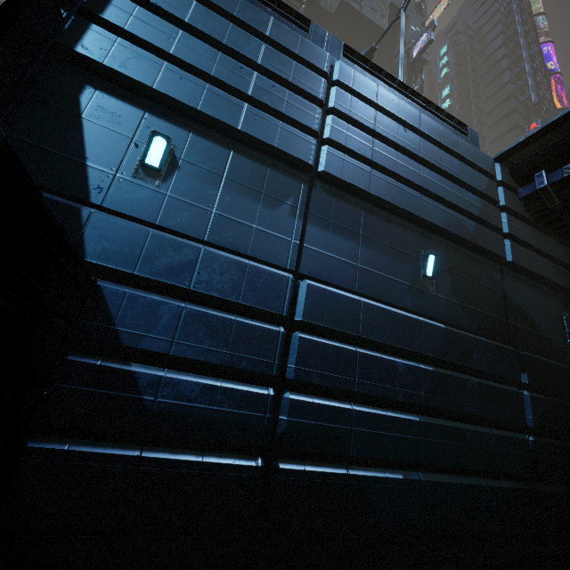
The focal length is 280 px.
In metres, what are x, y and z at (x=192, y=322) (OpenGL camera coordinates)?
(-1.30, -0.54, -4.03)

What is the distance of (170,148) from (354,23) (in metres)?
37.9

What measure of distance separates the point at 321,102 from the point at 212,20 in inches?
105

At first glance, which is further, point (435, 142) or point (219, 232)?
point (435, 142)

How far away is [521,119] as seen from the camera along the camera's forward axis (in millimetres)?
40094

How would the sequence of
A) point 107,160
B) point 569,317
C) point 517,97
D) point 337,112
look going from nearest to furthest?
point 107,160 → point 337,112 → point 569,317 → point 517,97

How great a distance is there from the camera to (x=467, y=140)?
30.5 ft

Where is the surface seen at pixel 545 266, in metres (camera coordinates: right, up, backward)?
(7.71, 0.54, -8.44)

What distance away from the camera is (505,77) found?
141 feet

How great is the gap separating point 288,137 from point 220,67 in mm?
1813

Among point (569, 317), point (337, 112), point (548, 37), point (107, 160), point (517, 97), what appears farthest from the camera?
point (548, 37)

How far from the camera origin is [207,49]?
548 cm

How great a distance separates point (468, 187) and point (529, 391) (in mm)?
5492

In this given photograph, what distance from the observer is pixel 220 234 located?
15.7 ft

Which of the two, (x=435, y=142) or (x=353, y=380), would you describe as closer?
(x=353, y=380)

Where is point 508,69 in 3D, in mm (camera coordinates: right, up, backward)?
(34321, 33225, -43844)

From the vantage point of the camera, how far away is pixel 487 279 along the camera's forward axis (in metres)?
7.48

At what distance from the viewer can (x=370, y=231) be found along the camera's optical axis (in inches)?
245

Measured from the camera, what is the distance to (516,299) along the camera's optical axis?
7754mm

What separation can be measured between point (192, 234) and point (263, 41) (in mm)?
4980

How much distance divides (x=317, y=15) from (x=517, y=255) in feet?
119

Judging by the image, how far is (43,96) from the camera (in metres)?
4.24

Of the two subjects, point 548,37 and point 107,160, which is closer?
point 107,160
